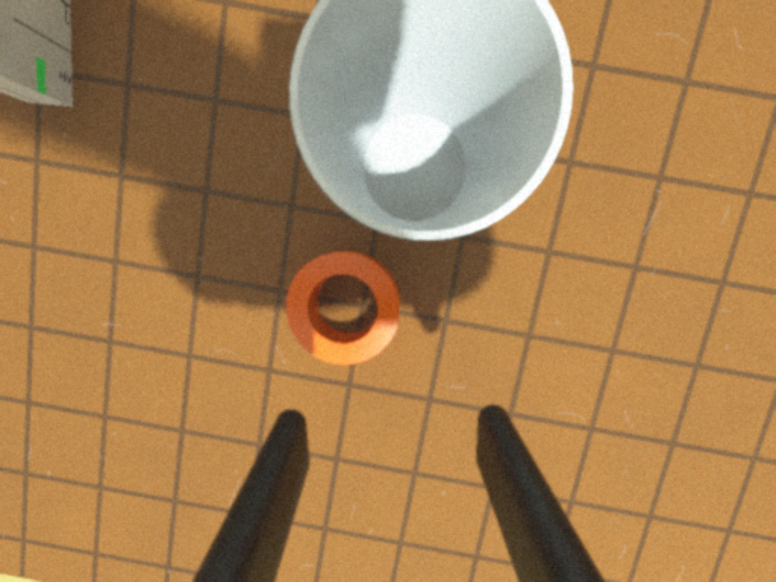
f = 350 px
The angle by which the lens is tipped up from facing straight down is 8 deg.
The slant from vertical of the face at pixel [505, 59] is 4 deg.
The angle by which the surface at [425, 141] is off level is 0 deg.
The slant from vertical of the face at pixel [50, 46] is 0 deg.
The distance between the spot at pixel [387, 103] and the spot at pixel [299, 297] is 9 cm.
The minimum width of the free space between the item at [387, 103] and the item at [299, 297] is 2 cm.
